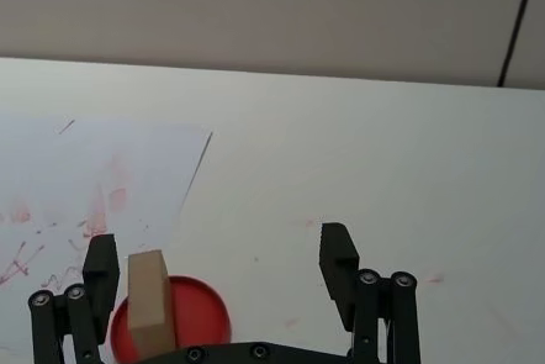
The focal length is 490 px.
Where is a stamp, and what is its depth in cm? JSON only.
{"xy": [149, 300], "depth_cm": 23.6}
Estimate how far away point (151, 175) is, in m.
0.384
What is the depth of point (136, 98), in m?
0.469
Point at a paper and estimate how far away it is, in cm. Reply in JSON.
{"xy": [33, 193], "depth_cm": 37.4}
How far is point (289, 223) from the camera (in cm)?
33.2
